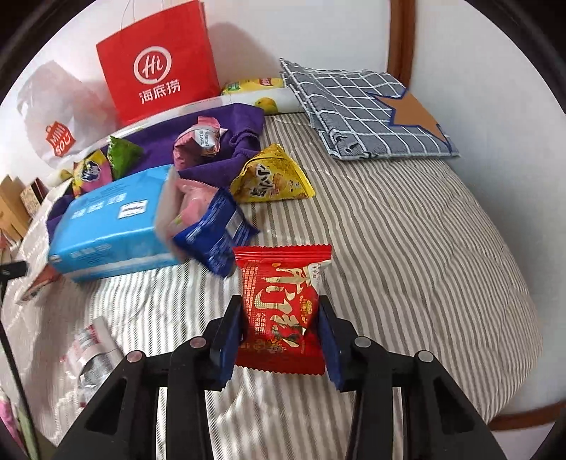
> What distance separates pixel (367, 276) from the camera (inches)?
6.4 inches
> how far apart pixel (391, 275) and pixel (300, 224)
Use inches.
3.6 inches
> At what distance from the camera does pixel (198, 111) appear (inches)?
12.3 inches
> How far is pixel (391, 275) from me, looking through this camera (inches)?
6.4 inches
> Distance of pixel (221, 114) from camera < 6.7 inches? (yes/no)
No
> Estimate the real-world distance between pixel (198, 111) and pixel (367, 276). Use inches.
14.6 inches
